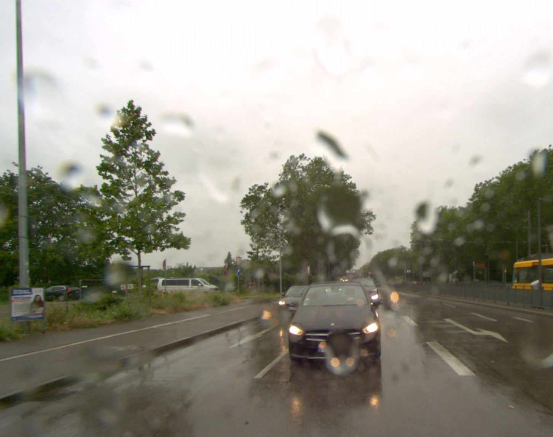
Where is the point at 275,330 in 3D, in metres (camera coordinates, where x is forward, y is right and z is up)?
(11.90, 0.02, -3.88)

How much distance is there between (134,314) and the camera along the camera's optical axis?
45.4 ft

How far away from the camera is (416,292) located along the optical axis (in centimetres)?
3326

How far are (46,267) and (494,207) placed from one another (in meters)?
61.1

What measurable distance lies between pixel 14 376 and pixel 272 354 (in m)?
4.57

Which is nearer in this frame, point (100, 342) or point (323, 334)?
point (323, 334)

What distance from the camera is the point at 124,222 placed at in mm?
15430

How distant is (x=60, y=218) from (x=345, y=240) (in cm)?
3472

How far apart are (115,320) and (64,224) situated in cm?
4071

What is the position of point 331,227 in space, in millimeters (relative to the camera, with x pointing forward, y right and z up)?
(41286, 6757, -1065)

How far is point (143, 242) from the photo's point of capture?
620 inches

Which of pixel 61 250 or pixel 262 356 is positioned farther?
pixel 61 250

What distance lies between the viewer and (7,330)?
33.8 feet

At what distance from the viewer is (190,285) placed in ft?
106

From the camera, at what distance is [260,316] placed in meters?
15.5

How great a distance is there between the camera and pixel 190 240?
1766 centimetres

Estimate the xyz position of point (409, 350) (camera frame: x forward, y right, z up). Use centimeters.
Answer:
(713, 305, -298)

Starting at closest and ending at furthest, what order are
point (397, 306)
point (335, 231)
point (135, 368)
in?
point (135, 368)
point (397, 306)
point (335, 231)

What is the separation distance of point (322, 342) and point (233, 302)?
1703 centimetres

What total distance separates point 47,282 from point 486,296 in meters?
46.0

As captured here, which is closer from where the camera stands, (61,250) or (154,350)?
(154,350)

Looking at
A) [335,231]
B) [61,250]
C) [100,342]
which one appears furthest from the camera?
[61,250]

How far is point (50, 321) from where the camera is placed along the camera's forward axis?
37.6 feet
